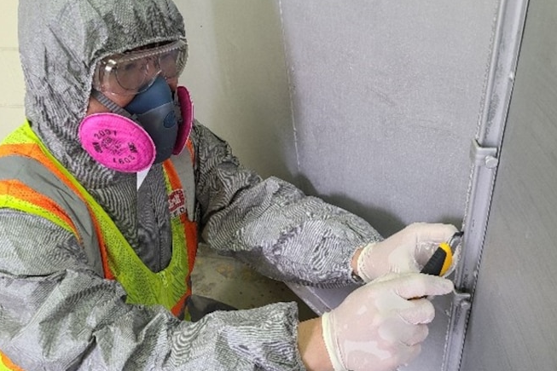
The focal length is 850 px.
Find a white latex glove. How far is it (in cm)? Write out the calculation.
Position in the image: (382, 322)
Edge pixels: (329, 358), (449, 280)
Size in pixels = √((449 − 329)² + (358 − 280)²) = 143 px
Actual size ≈ 16.7 cm
Distance from the camera = focal length × actual size / size in pixels = 850 × 16.7 / 143 = 99.3 cm
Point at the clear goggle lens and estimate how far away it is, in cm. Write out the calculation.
Position in the image: (140, 68)
Edge pixels: (94, 83), (187, 53)
Size in pixels = √((187 − 94)² + (83 − 53)²) = 98 px
Actual size ≈ 13.1 cm
Distance from the camera = focal length × actual size / size in pixels = 850 × 13.1 / 98 = 113.6 cm
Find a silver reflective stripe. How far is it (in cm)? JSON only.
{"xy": [51, 191], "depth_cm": 115.0}
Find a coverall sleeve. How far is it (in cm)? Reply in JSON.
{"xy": [122, 336], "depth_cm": 103.5}
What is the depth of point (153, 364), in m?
1.03
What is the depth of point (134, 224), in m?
1.29
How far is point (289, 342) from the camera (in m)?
1.02
